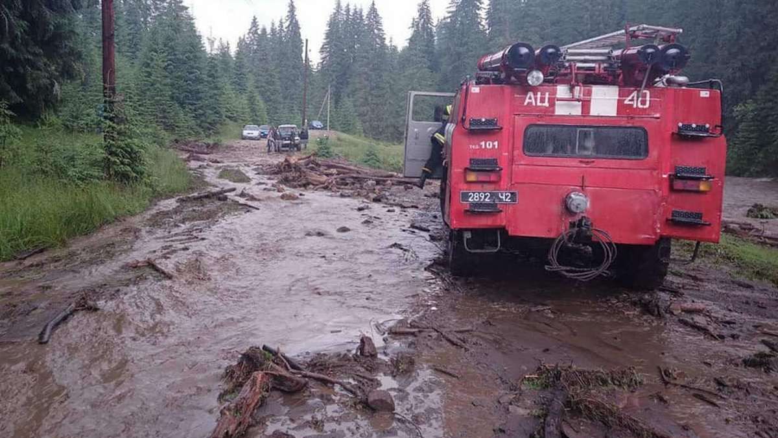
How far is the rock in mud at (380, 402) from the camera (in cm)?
379.3
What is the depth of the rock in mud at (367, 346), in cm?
473.8
